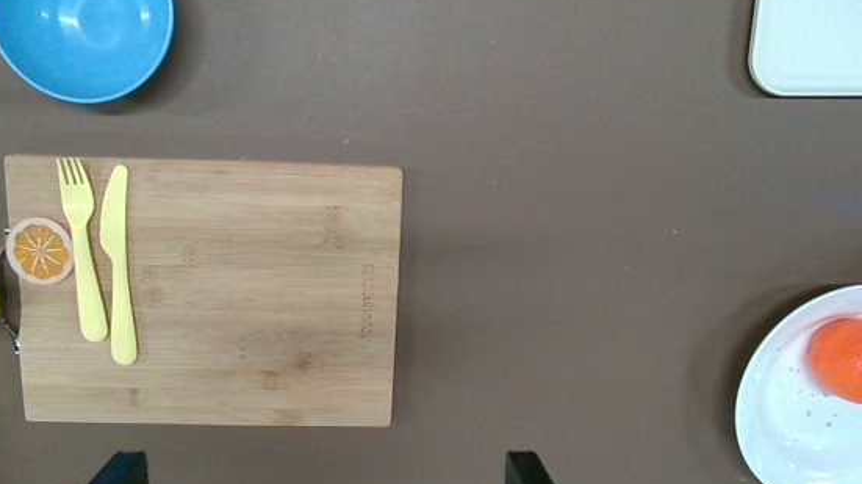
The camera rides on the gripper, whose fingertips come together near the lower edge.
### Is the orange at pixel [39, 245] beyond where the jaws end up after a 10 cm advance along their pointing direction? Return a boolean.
True

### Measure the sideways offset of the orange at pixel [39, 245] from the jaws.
0.262 m left.

